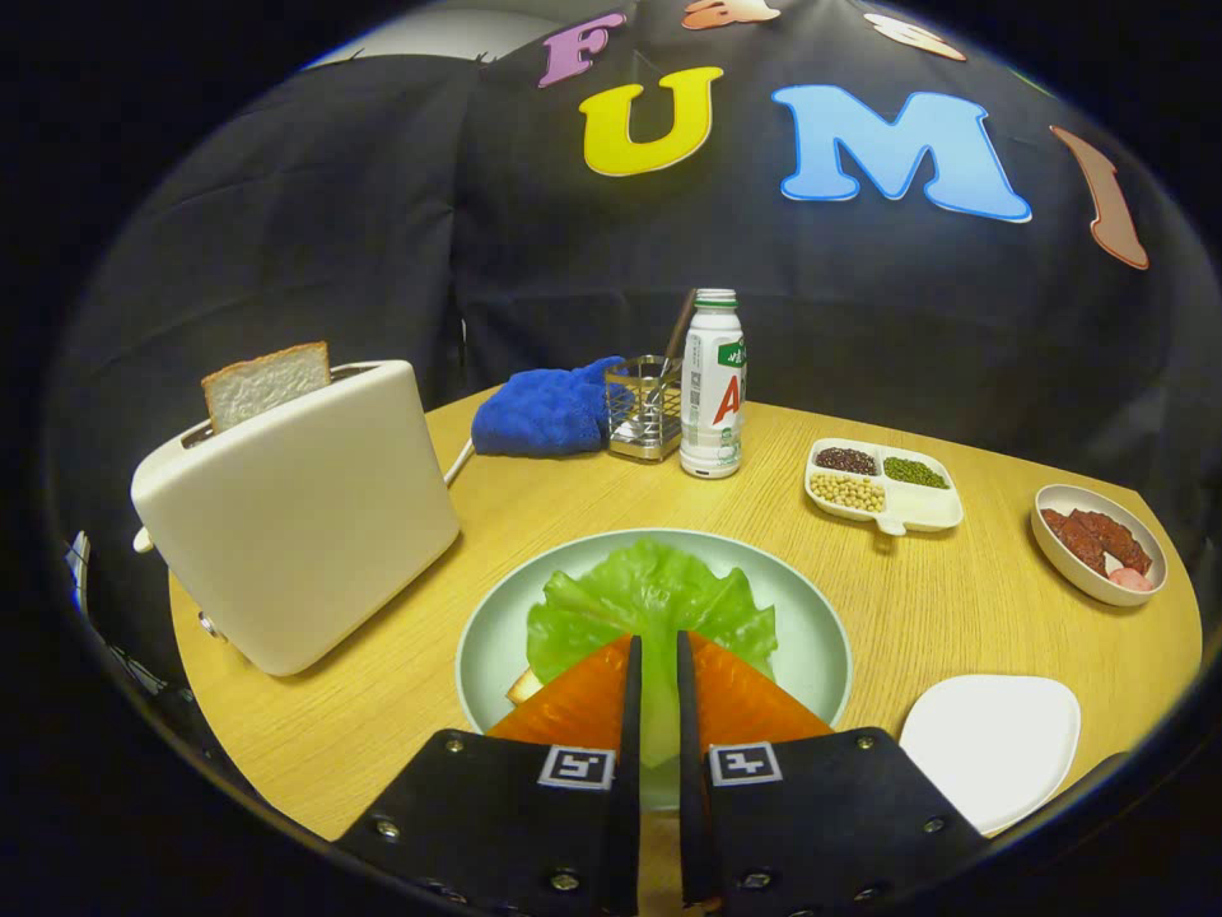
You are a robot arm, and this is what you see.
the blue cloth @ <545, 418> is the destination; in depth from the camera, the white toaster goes farther
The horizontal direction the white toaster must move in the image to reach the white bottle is right.
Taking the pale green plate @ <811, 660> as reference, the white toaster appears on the left side in the photo.
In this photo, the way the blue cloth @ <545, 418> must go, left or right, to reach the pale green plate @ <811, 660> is right.
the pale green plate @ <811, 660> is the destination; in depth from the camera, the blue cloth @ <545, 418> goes closer
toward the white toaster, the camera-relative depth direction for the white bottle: closer
